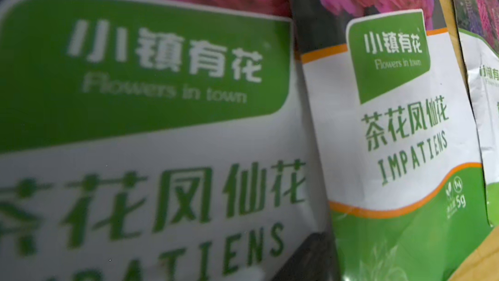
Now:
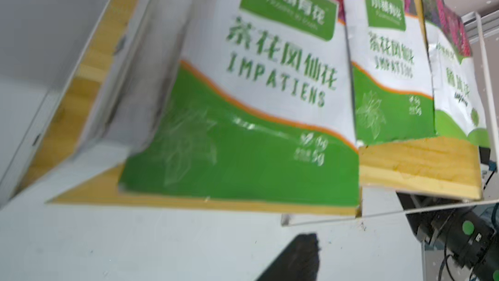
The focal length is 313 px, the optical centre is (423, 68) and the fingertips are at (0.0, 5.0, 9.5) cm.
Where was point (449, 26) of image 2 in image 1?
[494, 25]
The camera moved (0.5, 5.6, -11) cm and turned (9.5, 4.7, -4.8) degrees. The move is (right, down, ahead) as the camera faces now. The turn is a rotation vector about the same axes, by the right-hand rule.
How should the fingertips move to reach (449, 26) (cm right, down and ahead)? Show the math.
Same point in image 1: (494, 25)
Lens distortion: small
Without the rotation = (494, 25) rotated by (-9.5, -4.7, 4.8) degrees = (468, 82)
Disparity in y = 82 − 26 = 56 px
Pixels from centre = 82 − 68 = 14 px
Depth = (focal length × move down − pixels from centre × move ahead) ÷ disparity = (313 × 5.6 − 14 × (-11)) ÷ 56 = (1752.8 − (-154)) ÷ 56 = 1906.8 ÷ 56 = 34.0 cm
Right of the camera ≈ 2.8 cm
Down from the camera ≈ -4.3 cm
From the fingertips = (right, down, depth) − fingertips = (2.8, -4.3, 34.0) − (0.0, 5.0, 9.5) = (2.8, -9.3, 24.5) cm
Between the fingers? no
